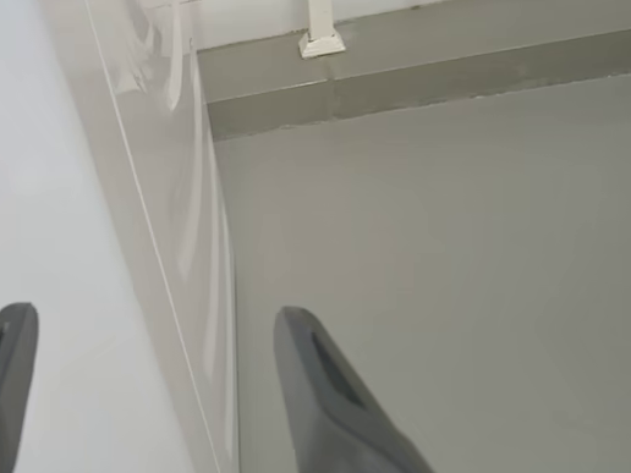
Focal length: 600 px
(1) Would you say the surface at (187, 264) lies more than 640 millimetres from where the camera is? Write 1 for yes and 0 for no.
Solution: 0
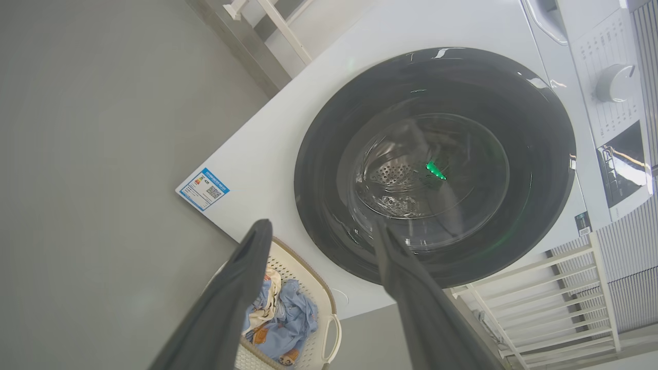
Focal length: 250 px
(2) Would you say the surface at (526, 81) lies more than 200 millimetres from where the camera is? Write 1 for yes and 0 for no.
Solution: 1
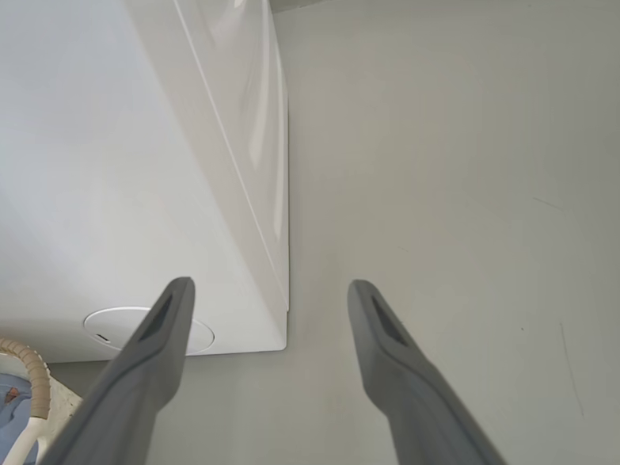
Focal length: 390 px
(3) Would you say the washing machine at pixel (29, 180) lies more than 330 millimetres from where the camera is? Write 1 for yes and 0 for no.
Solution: 0
